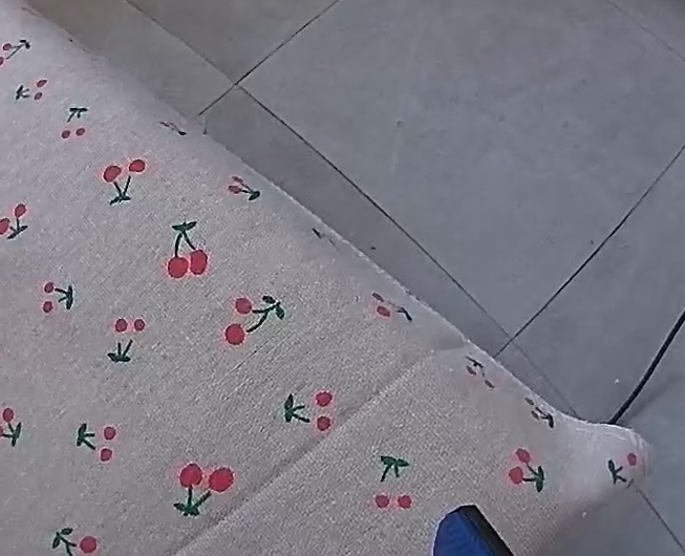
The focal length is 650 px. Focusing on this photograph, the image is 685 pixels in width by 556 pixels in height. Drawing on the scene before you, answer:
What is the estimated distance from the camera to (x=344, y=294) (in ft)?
0.580

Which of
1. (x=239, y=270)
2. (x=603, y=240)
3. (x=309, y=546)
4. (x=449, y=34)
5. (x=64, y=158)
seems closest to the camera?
(x=309, y=546)

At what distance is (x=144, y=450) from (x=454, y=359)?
89 millimetres

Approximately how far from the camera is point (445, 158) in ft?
1.557

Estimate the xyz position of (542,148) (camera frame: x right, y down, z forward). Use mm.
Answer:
(155, -98, 469)

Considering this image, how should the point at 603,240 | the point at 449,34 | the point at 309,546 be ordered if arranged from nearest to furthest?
1. the point at 309,546
2. the point at 603,240
3. the point at 449,34

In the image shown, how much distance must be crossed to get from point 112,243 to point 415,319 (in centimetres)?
9.3

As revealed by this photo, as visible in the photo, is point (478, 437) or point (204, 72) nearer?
point (478, 437)

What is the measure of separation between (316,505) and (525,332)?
30.1cm

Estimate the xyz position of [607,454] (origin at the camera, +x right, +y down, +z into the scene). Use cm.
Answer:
(7.7, 4.6, 16.7)

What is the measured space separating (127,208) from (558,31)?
0.443 m

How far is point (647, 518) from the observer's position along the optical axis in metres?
0.379

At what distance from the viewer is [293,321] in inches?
6.82

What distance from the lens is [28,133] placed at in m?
0.207

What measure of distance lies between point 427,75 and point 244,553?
42.6 centimetres

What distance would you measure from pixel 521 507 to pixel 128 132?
0.164 m

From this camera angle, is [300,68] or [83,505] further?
[300,68]

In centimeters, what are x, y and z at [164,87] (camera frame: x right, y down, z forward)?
(-14.7, -16.7, 52.8)

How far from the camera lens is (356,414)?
164 mm

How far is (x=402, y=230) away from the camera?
461mm

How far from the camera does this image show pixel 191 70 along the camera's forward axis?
53.0 cm

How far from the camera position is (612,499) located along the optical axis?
0.164 m

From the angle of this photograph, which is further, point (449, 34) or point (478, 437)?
point (449, 34)
